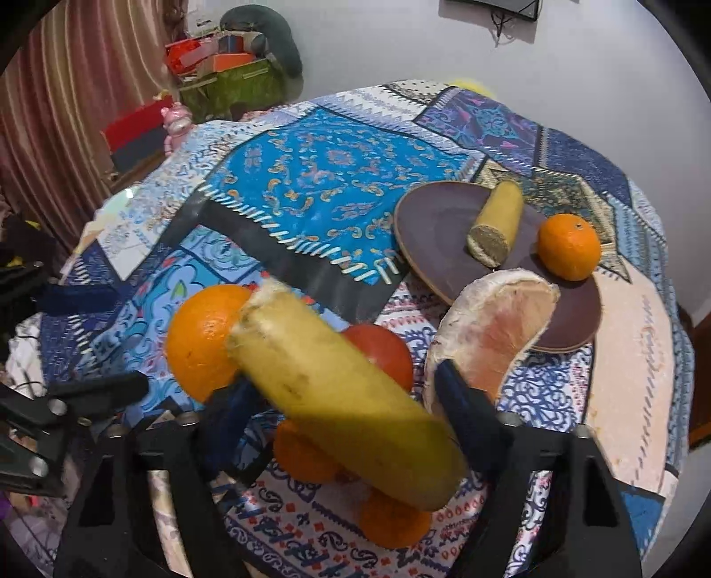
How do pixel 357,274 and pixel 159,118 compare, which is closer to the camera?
Pixel 357,274.

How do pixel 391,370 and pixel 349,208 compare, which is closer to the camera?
Pixel 391,370.

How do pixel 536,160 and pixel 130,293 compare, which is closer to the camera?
Pixel 130,293.

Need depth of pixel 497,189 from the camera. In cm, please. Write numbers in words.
Twenty-two centimetres.

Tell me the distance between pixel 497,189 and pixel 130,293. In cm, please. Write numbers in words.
Thirty-five centimetres.

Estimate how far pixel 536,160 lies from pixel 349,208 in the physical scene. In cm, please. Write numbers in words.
Thirty-six centimetres.

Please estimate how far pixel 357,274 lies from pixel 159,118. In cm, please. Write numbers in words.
Ninety-two centimetres.

